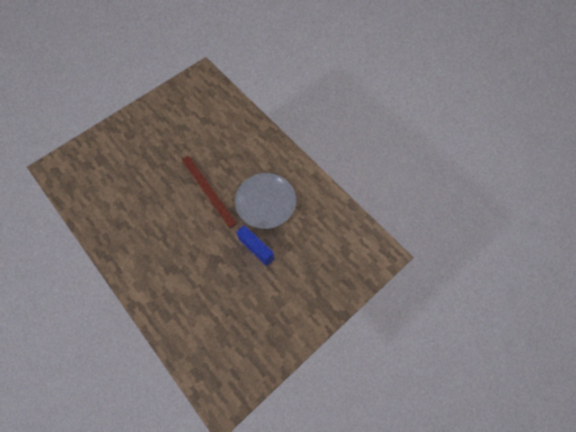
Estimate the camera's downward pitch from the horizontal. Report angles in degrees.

67

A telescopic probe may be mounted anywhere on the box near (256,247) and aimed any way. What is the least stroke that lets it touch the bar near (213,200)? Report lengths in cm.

3.1

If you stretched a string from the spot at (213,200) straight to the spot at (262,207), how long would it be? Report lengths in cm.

11.5

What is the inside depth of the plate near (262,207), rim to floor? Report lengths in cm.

1.3

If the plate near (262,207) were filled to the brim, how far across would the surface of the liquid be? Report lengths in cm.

13.9

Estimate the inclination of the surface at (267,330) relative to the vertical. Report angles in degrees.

90

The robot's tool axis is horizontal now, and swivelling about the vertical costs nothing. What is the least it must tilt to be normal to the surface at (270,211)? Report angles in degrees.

90

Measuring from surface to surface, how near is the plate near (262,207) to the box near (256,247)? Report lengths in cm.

1.6

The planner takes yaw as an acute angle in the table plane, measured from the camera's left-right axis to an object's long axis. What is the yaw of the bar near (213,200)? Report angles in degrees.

54

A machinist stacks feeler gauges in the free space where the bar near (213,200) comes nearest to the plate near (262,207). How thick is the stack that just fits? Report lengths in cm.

1.5

